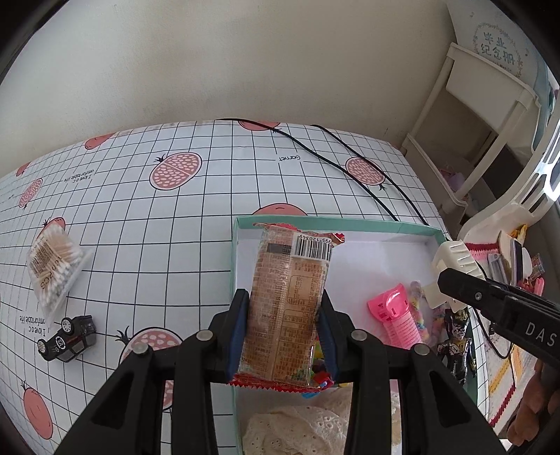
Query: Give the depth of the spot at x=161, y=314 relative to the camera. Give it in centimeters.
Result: Close to 18 cm.
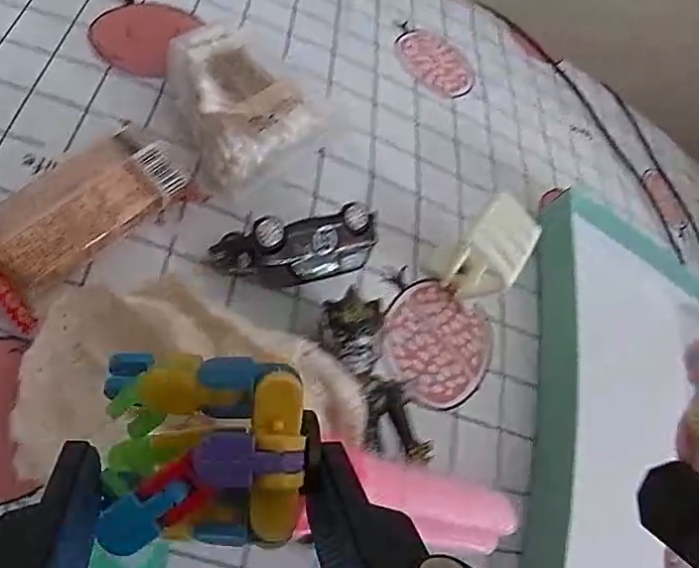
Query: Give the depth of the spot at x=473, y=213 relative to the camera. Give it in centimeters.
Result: Close to 35 cm.
